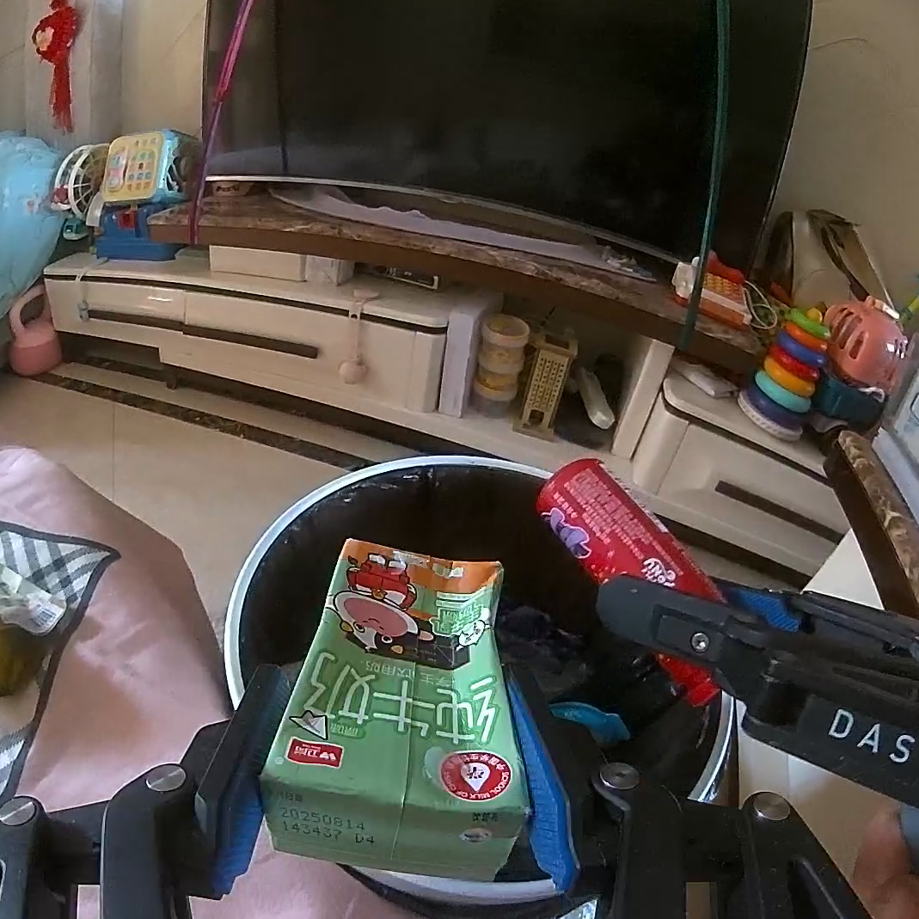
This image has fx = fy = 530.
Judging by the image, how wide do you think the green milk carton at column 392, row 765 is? 4 cm.
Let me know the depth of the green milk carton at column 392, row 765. 9 cm.
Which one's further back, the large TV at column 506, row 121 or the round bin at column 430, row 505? The large TV.
